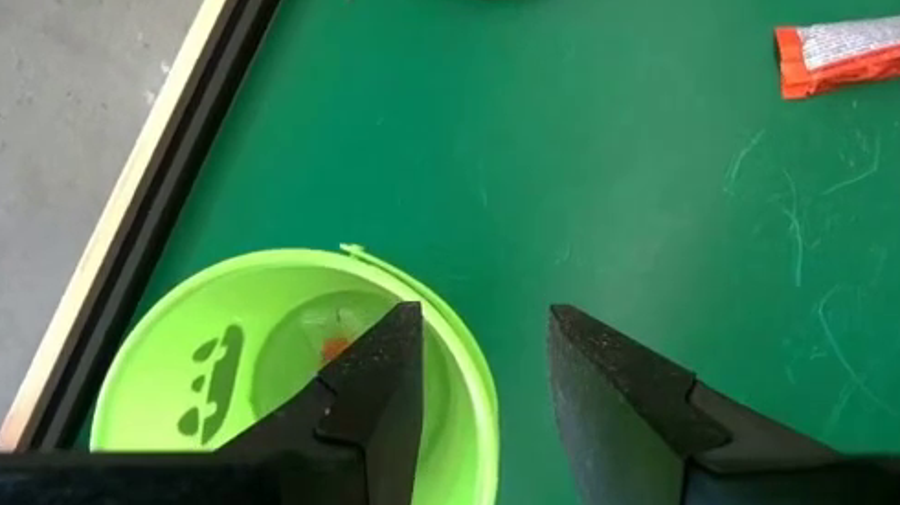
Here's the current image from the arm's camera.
the orange-red candy packet at [855, 52] horizontal side vs hand:
right
the orange-red candy packet at [855, 52] vert. offset from the gripper's centerline, wrist cam (cm; use signs: + is down):
-3.5
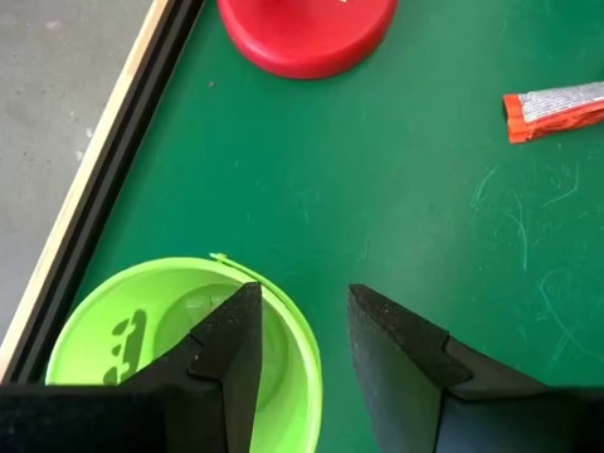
the orange-red candy packet at [546, 112] horizontal side vs hand:
right
the orange-red candy packet at [546, 112] vert. offset from the gripper's centerline, wrist cam (cm; positive means down):
-3.4
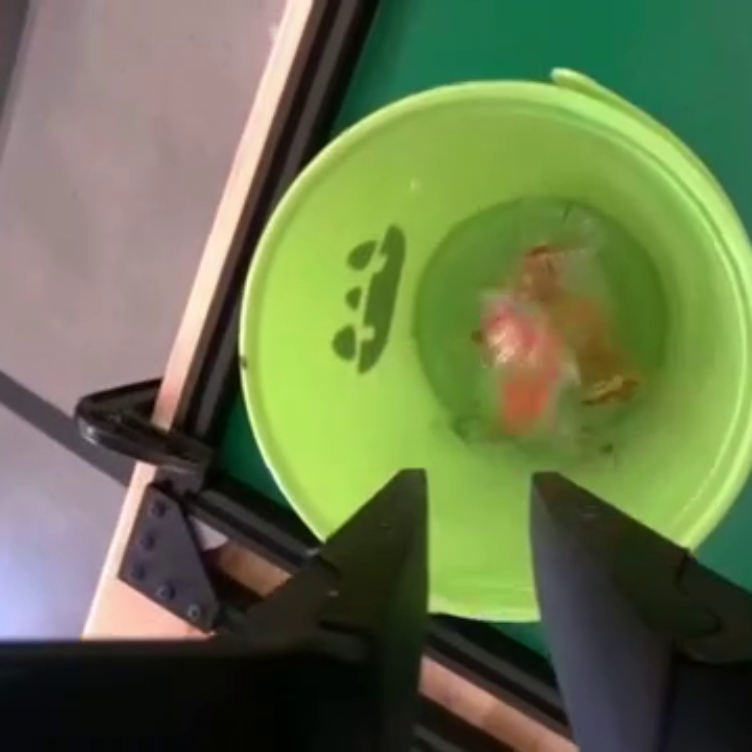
the lime-green cup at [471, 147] vert. offset from the gripper's centerline, wrist cam (cm; use signs: + is down):
-5.2
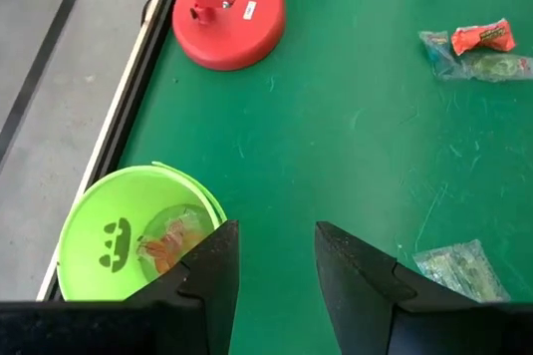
the small candy at [490, 36] vert. offset from the gripper's centerline, wrist cam (cm; positive means down):
-8.3
